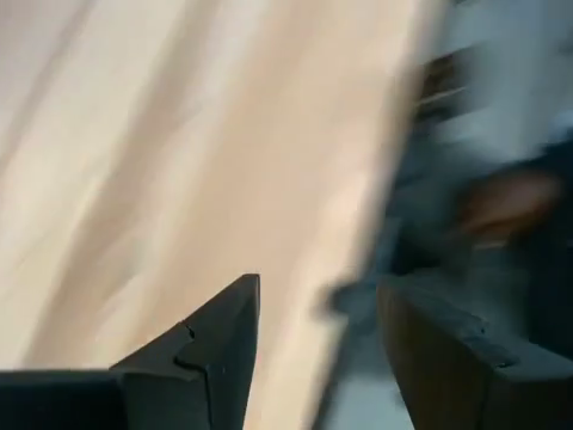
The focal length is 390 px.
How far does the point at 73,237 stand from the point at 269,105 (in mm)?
149

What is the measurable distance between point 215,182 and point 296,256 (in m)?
0.083

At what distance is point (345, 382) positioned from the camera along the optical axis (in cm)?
31.5

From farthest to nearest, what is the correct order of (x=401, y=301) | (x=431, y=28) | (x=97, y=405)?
(x=431, y=28) → (x=401, y=301) → (x=97, y=405)

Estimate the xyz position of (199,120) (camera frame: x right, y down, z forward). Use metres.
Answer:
(-0.054, -0.059, 0.241)

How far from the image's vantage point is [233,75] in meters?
0.254

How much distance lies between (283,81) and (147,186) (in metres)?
0.123

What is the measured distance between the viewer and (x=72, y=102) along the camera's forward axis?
0.202 metres

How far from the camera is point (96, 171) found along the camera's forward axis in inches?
8.18

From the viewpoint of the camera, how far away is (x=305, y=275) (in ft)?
0.948

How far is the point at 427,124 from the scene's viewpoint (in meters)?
0.317

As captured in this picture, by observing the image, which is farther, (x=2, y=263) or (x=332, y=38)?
(x=332, y=38)

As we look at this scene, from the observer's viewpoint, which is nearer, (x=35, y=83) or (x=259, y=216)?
(x=35, y=83)

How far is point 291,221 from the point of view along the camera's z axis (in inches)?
11.08

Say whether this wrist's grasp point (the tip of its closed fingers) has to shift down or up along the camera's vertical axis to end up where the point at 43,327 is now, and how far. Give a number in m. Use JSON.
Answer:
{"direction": "down", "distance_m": 0.037}

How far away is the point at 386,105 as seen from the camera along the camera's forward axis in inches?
13.46

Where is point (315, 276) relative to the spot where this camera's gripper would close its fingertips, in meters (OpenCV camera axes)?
(0.013, 0.027, 0.185)

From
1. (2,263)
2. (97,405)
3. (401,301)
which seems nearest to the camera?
(97,405)

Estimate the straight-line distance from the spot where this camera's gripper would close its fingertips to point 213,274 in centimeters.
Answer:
14.8

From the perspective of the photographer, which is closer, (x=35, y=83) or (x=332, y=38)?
(x=35, y=83)

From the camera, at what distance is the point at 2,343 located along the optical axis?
183 millimetres

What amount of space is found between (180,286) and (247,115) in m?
0.119

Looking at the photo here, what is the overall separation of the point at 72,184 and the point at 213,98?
9.8cm

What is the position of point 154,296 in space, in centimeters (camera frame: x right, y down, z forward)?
(-7.7, 4.8, 22.4)

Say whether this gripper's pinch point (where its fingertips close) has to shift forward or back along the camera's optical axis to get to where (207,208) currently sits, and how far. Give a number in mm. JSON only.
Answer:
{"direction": "forward", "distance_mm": 134}

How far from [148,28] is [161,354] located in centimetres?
21.9

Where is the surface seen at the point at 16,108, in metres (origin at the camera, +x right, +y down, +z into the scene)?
(-0.133, -0.052, 0.187)
